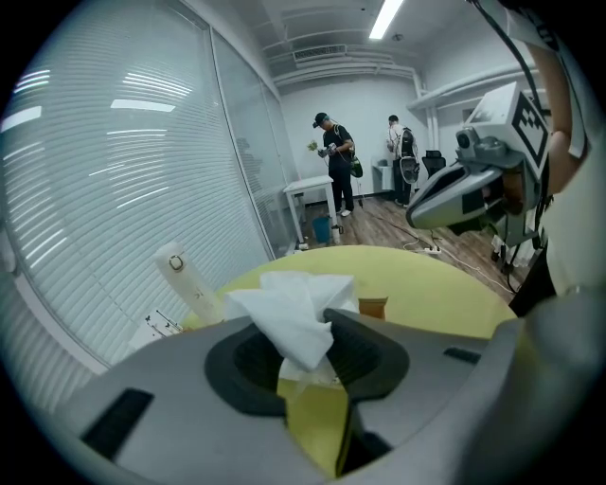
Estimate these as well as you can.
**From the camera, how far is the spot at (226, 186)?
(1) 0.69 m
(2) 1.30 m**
1

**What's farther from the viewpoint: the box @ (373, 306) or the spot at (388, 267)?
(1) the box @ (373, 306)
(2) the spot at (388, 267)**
2

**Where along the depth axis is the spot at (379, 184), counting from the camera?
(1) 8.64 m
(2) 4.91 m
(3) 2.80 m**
3

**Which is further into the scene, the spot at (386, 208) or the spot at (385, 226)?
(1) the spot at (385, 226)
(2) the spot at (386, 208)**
2

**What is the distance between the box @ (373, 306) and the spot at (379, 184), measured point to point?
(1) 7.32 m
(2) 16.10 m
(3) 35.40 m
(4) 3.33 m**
4

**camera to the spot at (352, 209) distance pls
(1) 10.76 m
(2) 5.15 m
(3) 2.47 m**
3

